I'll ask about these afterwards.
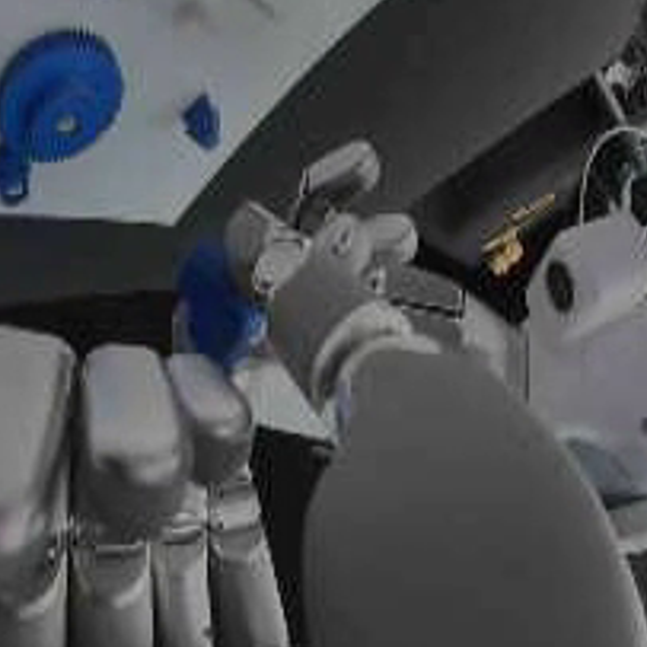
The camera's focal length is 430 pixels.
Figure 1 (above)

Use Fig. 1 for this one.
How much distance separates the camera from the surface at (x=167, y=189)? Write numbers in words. Thirty centimetres
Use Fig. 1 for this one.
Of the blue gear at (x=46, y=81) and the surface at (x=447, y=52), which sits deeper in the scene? The surface at (x=447, y=52)
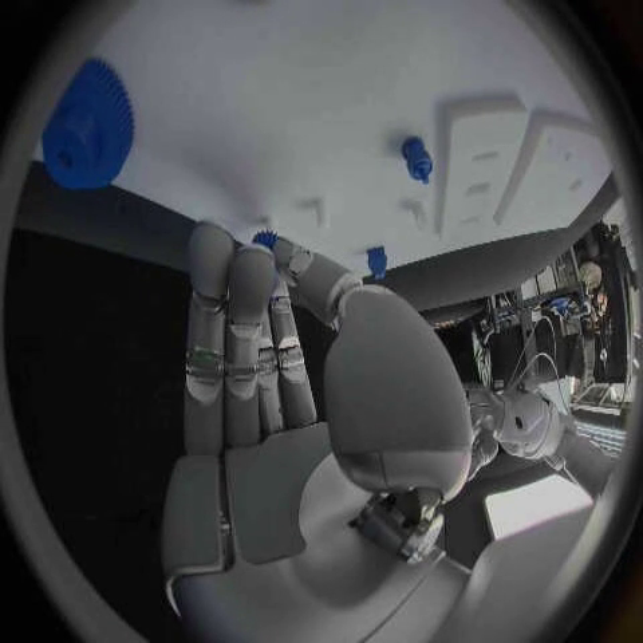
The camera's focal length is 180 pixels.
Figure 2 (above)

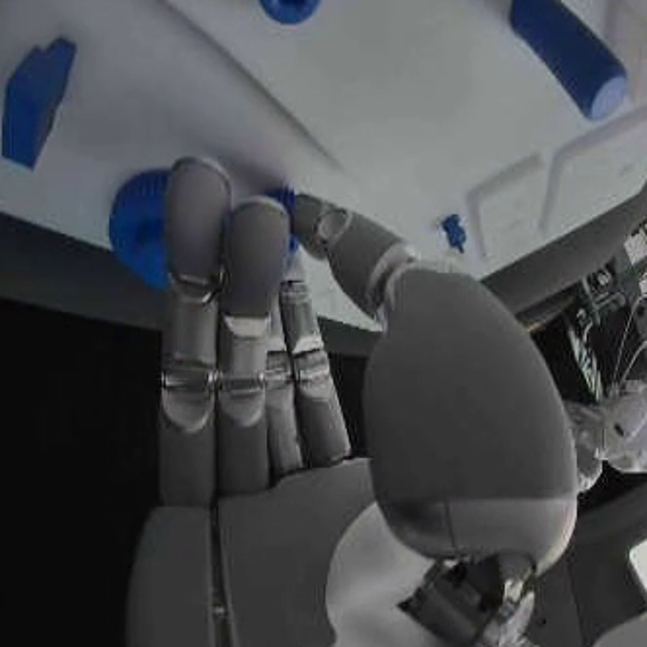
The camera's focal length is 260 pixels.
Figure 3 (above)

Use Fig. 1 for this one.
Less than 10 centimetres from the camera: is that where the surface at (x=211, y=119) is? No
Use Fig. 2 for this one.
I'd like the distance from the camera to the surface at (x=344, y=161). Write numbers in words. Nine centimetres
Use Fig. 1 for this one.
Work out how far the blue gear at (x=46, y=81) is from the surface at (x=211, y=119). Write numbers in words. Ten centimetres
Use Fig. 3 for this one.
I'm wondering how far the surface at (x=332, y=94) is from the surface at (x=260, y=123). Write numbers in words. Three centimetres
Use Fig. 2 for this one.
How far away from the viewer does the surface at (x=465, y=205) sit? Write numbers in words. Ten centimetres
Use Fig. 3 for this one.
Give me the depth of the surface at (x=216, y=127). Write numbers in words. Eight centimetres
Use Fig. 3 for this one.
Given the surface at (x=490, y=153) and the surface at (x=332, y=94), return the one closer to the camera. The surface at (x=332, y=94)
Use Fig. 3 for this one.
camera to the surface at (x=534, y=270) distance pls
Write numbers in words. Thirty-one centimetres
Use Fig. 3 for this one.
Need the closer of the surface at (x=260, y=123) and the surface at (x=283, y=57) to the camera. The surface at (x=283, y=57)
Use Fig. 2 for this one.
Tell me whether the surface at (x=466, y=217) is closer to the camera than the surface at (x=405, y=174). No
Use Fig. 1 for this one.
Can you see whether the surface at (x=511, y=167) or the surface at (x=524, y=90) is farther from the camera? The surface at (x=511, y=167)
